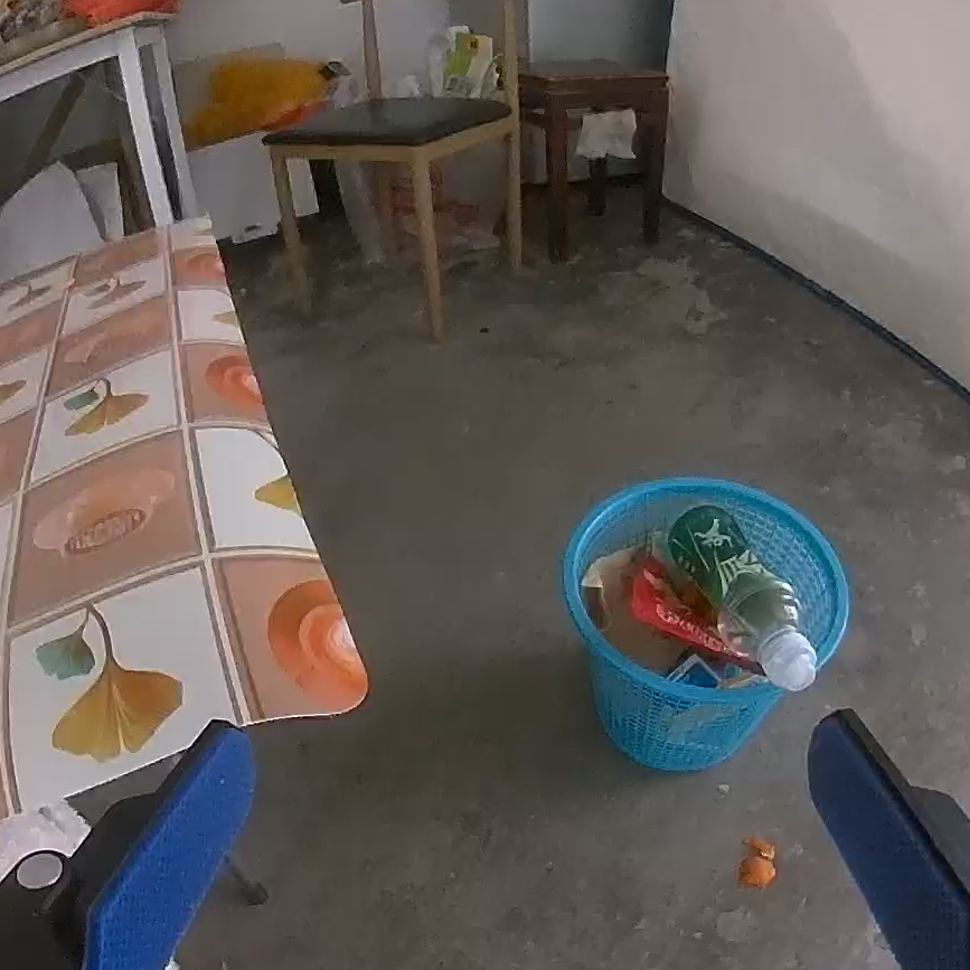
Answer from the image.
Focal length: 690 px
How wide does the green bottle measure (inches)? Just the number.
2.3

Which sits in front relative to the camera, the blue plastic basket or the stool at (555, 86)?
blue plastic basket

